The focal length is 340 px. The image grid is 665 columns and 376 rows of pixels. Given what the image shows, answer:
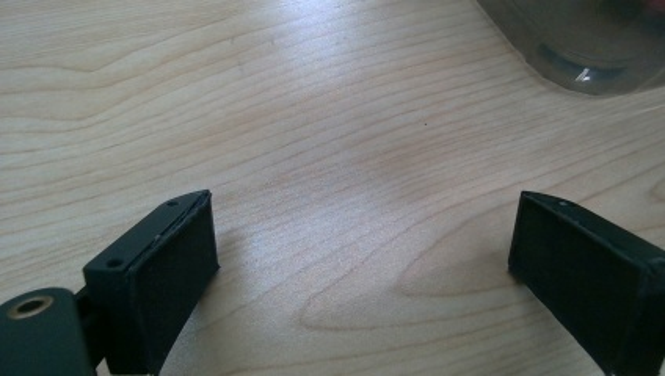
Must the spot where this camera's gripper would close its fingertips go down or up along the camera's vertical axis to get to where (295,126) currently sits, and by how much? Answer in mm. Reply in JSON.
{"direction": "up", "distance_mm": 30}

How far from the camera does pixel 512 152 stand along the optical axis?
0.118m

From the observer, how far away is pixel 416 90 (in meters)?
0.131

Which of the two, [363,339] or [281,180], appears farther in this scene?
[281,180]

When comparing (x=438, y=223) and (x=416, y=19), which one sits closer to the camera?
(x=438, y=223)

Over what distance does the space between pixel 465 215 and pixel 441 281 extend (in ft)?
0.076

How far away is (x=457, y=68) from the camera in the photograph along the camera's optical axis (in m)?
0.137

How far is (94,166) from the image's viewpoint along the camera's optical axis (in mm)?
115

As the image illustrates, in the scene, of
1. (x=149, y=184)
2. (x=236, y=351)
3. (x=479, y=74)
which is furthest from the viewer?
(x=479, y=74)

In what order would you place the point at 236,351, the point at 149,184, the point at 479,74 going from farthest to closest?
the point at 479,74
the point at 149,184
the point at 236,351

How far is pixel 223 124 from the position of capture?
12.4 centimetres

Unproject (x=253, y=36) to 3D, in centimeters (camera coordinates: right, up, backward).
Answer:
(-3.4, 6.5, -14.5)

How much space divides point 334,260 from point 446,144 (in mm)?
57

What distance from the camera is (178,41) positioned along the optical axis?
0.144 m

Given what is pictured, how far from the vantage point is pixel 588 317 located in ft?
0.203

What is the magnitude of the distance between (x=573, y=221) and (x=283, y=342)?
0.241 ft

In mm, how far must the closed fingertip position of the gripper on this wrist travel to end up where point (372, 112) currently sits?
38

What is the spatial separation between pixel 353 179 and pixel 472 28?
0.302 ft

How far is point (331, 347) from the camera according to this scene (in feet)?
0.295

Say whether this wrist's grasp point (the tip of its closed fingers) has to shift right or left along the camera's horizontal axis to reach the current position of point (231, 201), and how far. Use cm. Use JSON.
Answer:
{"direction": "left", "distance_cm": 4.2}

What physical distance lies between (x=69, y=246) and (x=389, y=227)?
9.8 cm

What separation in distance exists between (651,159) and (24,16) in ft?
0.848

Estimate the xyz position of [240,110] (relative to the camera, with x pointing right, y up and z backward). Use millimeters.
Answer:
(-34, 29, -127)

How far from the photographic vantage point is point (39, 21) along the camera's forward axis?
5.91 inches

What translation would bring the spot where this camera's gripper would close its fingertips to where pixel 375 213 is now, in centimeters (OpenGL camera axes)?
(0.4, -0.1, 0.6)

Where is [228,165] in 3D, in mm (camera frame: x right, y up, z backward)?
(-36, 8, -116)

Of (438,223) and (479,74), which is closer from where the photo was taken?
(438,223)
